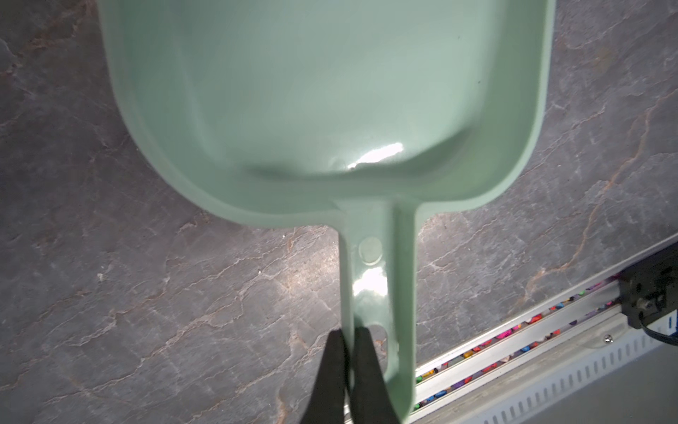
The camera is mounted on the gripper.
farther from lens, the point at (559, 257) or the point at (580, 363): The point at (580, 363).
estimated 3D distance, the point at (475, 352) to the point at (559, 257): 4.8 inches.
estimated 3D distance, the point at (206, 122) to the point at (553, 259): 12.1 inches.
